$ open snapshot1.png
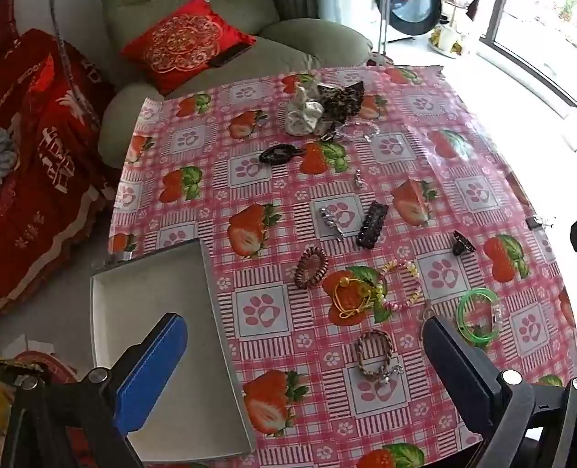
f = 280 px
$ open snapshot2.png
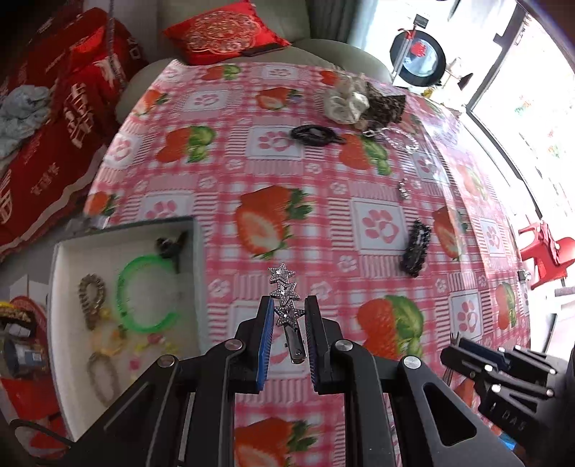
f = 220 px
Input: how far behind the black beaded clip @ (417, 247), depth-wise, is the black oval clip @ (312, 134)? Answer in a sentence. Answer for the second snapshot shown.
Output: That's about 1.9 in.
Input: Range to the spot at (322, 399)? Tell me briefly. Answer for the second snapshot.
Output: Somewhere near 6.7 in.
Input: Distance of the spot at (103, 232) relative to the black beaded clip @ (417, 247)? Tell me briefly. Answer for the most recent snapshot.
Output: approx 14.0 in
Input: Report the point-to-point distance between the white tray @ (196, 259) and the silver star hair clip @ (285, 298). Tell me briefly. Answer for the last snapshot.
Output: ~3.5 in
